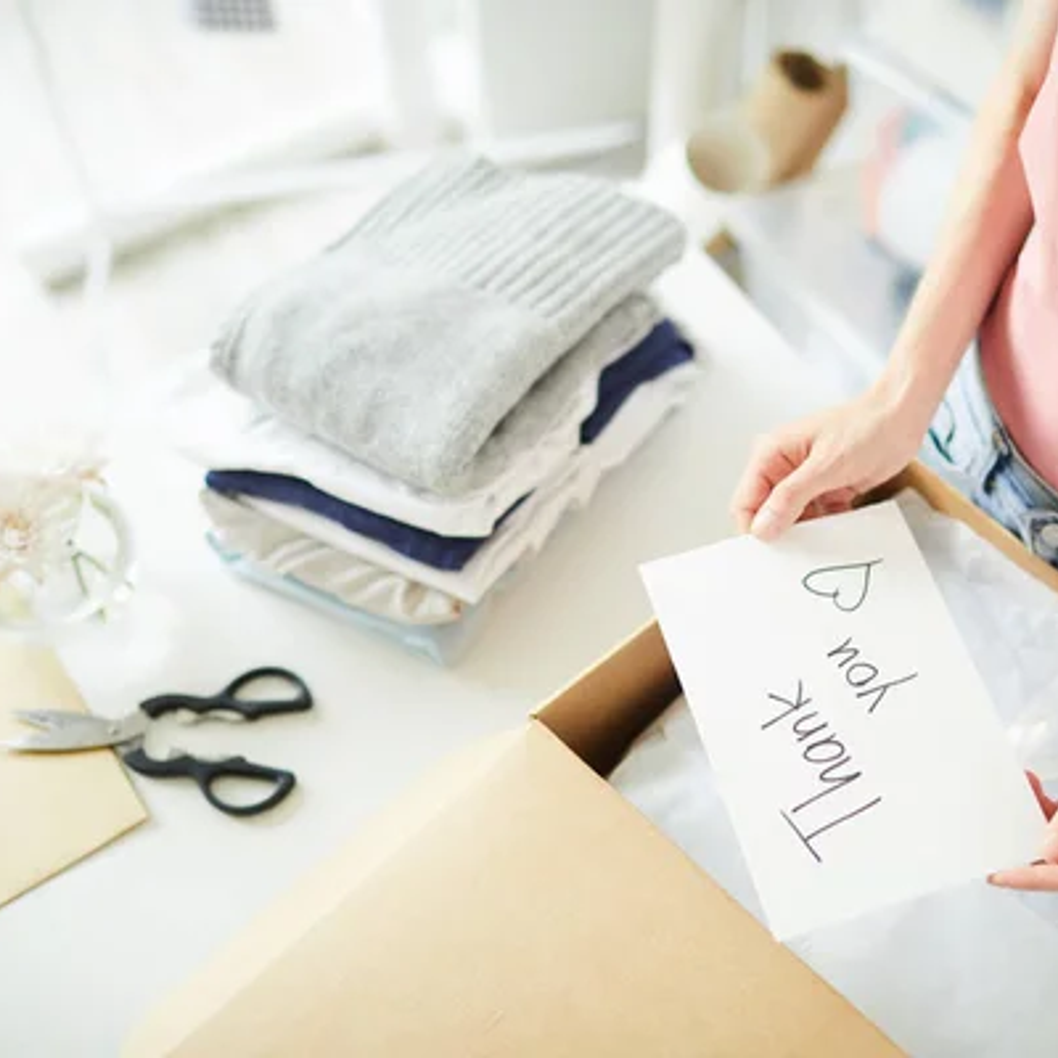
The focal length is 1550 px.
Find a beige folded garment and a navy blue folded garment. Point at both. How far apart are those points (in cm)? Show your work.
Beige folded garment: at (324, 564), depth ~ 98.5 cm
Navy blue folded garment: at (432, 543), depth ~ 95.5 cm
Gap across the image ~ 7.4 cm
Depth gap = 98.5 - 95.5 = 3.0 cm
Distance = sqrt(gap across the image**2 + depth gap**2) = sqrt(7.4**2 + 3.0**2) = 8.0 cm
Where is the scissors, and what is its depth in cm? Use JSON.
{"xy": [178, 763], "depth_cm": 92.5}
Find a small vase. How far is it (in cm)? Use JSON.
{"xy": [64, 577], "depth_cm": 97.8}
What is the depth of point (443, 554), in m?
0.951
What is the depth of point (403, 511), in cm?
94.2
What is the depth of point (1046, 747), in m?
0.788
